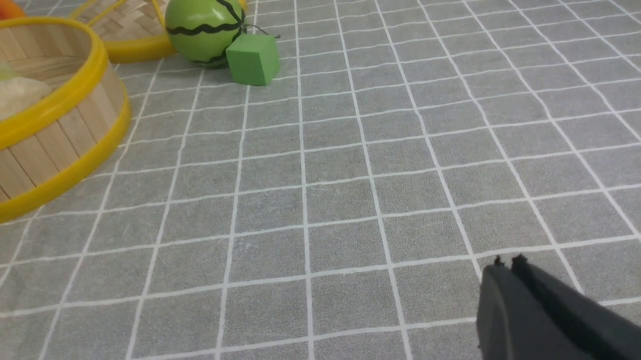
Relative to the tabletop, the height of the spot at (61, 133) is 1.6 inches.
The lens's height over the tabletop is 8.6 inches.
